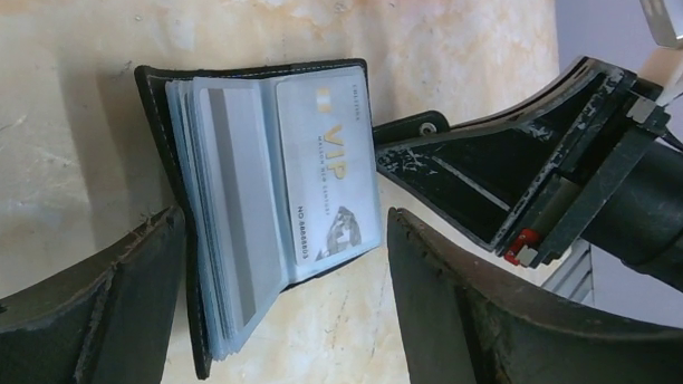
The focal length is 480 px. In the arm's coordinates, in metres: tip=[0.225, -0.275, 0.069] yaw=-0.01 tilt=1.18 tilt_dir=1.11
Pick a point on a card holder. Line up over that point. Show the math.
Card holder: at (153, 78)
Where the gripper would land: (233, 219)
Error right in the image ≈ -0.029 m
Error up in the image ≈ 0.045 m
Image right, in the arm's axes = (cos(yaw), sin(yaw)) = (cos(-0.01), sin(-0.01)) = (1.000, -0.010)
Image up, in the arm's axes = (-sin(yaw), cos(yaw)) = (0.010, 1.000)
Move = error right × image right + error up × image up = -0.029 × (1.000, -0.010) + 0.045 × (0.010, 1.000) = (-0.029, 0.045) m
Target = tip + move = (0.225, -0.275) + (-0.029, 0.045) = (0.196, -0.230) m
Distance to move = √((-0.029)² + 0.045²) = 0.054 m
Already lined up (within 0.02 m)? 0.054 ≥ 0.02, so no
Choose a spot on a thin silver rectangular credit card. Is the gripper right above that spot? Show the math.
Thin silver rectangular credit card: at (320, 102)
Where the gripper would land: (233, 219)
Error right in the image ≈ 0.064 m
Error up in the image ≈ 0.055 m
Image right, in the arm's axes = (cos(yaw), sin(yaw)) = (cos(-0.01), sin(-0.01)) = (1.000, -0.010)
Image up, in the arm's axes = (-sin(yaw), cos(yaw)) = (0.010, 1.000)
Move = error right × image right + error up × image up = 0.064 × (1.000, -0.010) + 0.055 × (0.010, 1.000) = (0.065, 0.054) m
Target = tip + move = (0.225, -0.275) + (0.065, 0.054) = (0.290, -0.221) m
Distance to move = √(0.065² + 0.054²) = 0.085 m
Lined up (within 0.02 m)? 0.085 ≥ 0.02, so no
